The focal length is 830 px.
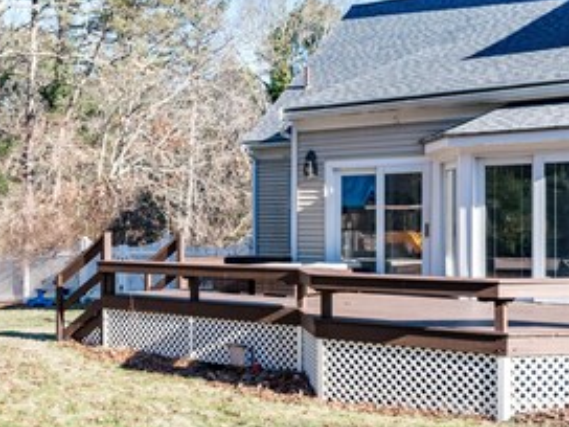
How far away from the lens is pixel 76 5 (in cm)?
2522

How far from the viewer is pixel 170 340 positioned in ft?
34.9

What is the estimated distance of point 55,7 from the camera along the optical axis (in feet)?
81.1

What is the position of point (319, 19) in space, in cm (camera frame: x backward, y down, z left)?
(-3556, -813, -135)

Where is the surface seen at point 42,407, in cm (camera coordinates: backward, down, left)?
(-781, 188, 235)

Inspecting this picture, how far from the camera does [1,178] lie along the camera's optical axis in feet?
80.3

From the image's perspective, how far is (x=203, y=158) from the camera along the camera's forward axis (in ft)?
87.1

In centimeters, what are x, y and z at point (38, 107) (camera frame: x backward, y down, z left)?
(-2524, -331, 769)

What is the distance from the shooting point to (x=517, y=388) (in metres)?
7.94

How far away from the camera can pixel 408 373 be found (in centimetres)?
835

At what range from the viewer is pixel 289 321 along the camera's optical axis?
9.65 m

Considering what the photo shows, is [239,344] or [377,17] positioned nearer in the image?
[239,344]

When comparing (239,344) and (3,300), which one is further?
(3,300)

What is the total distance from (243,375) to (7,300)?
1229 centimetres

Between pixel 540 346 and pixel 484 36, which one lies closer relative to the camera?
pixel 540 346

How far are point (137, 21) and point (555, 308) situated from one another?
19258 millimetres

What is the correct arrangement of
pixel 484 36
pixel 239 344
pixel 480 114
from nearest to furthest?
pixel 239 344, pixel 480 114, pixel 484 36

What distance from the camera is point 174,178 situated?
83.3 ft

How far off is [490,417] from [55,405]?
409 cm

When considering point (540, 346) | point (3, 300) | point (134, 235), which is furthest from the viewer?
point (134, 235)

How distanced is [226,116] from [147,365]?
1793 cm

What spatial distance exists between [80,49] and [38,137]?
383cm

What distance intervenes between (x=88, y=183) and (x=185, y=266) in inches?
552
